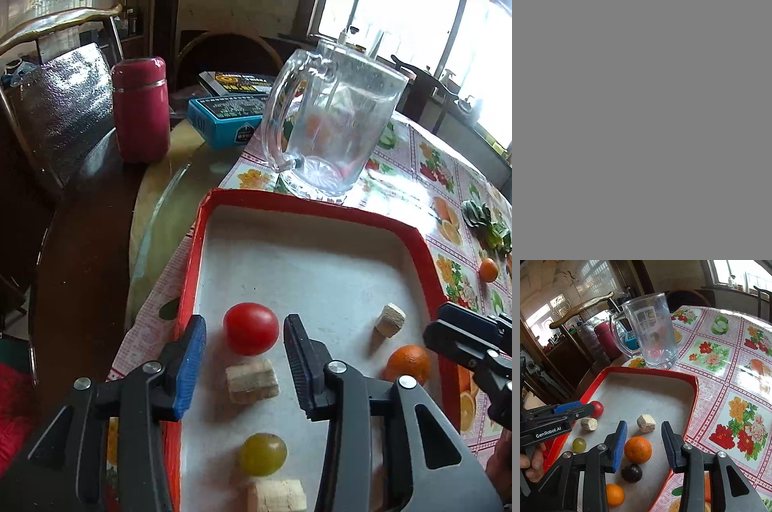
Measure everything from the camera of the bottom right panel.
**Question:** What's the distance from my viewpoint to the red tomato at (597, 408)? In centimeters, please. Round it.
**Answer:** 20 cm

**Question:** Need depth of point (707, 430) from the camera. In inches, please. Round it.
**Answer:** 6 in

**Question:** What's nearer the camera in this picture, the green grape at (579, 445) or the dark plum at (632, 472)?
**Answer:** The dark plum

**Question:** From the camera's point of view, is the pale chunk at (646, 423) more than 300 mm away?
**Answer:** No

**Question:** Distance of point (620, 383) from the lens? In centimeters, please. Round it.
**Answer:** 25 cm

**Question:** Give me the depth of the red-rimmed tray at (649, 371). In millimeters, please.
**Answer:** 221 mm

